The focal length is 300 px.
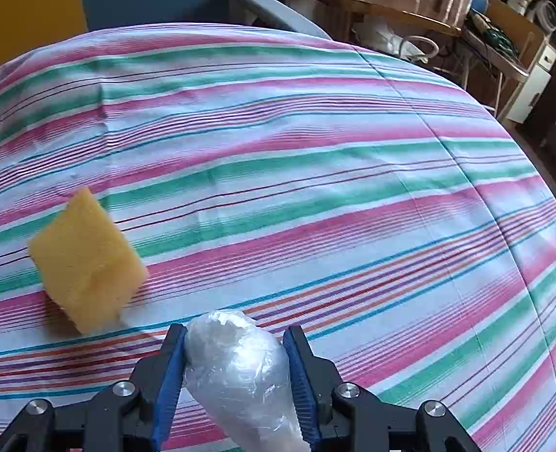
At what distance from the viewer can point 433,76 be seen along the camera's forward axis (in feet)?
1.296

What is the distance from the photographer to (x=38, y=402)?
0.051 m

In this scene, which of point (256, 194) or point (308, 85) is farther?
point (308, 85)

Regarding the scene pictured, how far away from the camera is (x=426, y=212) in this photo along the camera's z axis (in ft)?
0.744

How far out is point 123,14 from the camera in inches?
21.22

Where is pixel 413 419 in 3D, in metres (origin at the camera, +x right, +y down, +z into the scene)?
(0.042, 0.055, 0.068)

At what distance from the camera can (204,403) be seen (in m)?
0.096

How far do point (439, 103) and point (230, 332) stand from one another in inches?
15.69

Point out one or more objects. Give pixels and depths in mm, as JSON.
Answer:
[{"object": "yellow sponge", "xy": [87, 259], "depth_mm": 131}, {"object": "striped counter", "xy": [286, 186], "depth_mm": 219}]

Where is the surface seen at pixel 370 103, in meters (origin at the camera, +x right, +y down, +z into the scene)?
(0.105, -0.136, 0.301)

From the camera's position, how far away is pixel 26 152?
20.8 centimetres

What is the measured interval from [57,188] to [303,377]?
0.756ft

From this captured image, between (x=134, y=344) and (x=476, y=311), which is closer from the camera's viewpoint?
(x=134, y=344)

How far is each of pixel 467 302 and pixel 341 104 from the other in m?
0.219

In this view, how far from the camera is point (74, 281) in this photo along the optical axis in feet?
0.405

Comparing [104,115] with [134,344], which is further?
[104,115]

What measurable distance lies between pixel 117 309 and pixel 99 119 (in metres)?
0.192

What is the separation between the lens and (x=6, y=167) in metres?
0.195
